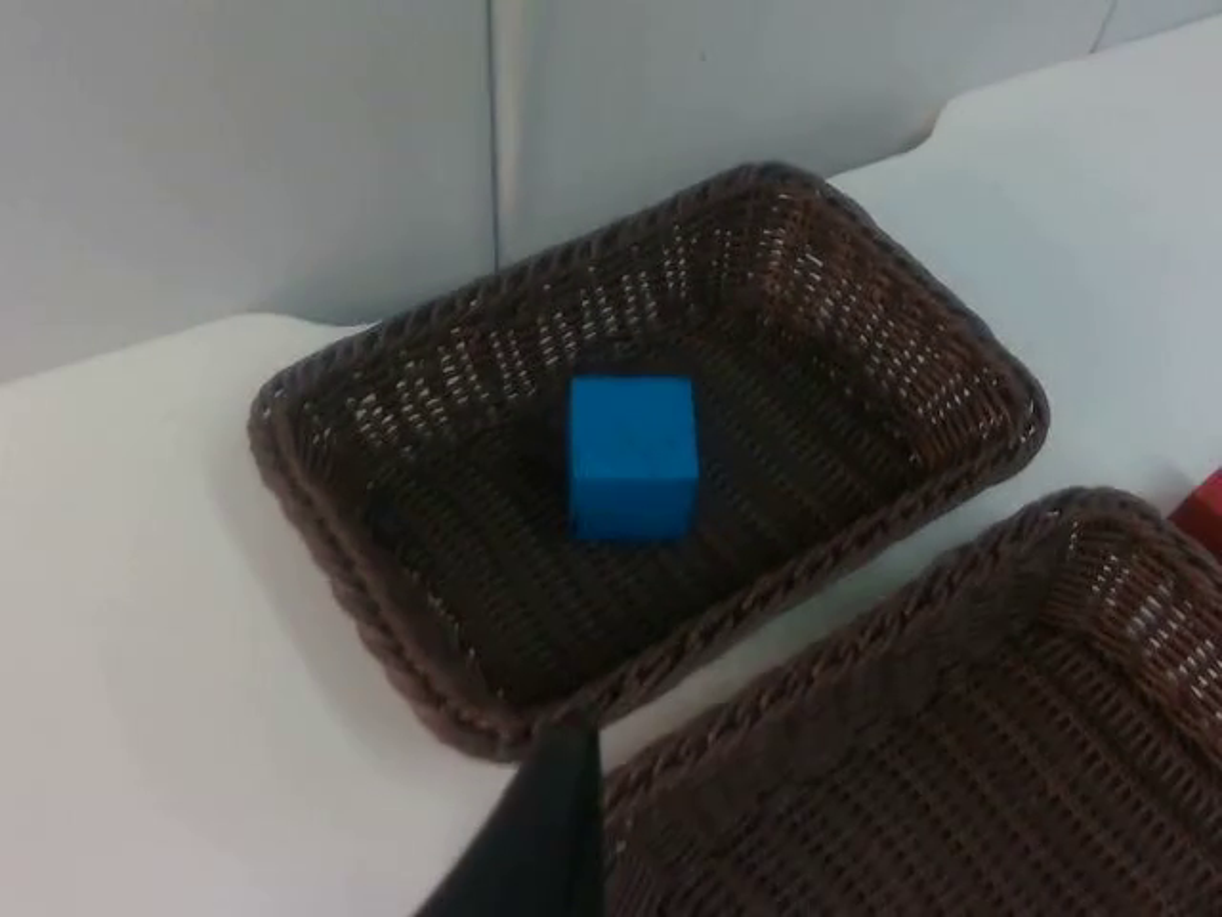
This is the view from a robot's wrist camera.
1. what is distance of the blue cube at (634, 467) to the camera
17.8 in.
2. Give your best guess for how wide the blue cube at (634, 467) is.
2.0 in.
